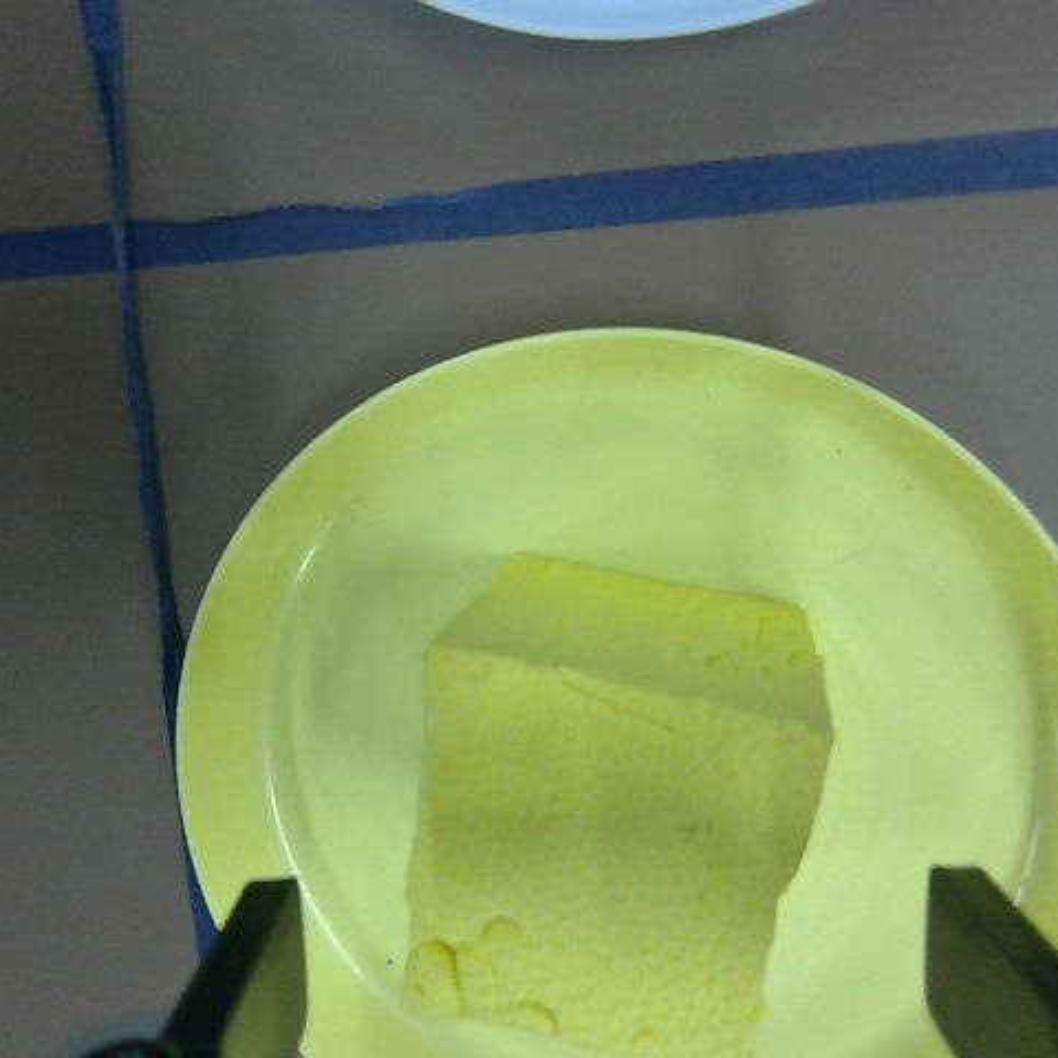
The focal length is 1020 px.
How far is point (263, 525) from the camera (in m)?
0.21
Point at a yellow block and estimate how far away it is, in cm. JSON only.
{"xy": [616, 816], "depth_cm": 18.2}
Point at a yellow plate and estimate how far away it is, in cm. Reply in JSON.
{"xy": [706, 417], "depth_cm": 19.7}
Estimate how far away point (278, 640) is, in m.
0.22
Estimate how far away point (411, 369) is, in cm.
21.7
